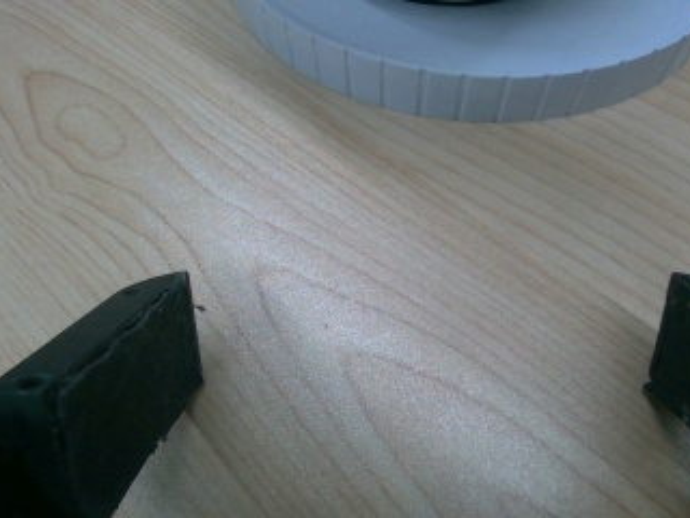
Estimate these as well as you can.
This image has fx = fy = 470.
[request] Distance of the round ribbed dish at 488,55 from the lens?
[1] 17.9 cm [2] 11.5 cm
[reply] [2] 11.5 cm
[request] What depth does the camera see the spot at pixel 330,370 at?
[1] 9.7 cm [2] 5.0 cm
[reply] [1] 9.7 cm
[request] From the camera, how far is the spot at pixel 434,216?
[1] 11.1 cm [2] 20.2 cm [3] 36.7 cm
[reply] [1] 11.1 cm
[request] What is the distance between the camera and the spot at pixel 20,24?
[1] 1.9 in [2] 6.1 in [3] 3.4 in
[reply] [2] 6.1 in
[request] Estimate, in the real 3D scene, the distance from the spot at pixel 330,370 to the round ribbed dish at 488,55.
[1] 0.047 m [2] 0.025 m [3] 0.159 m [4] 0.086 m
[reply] [4] 0.086 m
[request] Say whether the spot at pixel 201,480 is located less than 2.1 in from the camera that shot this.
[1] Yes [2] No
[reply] [2] No
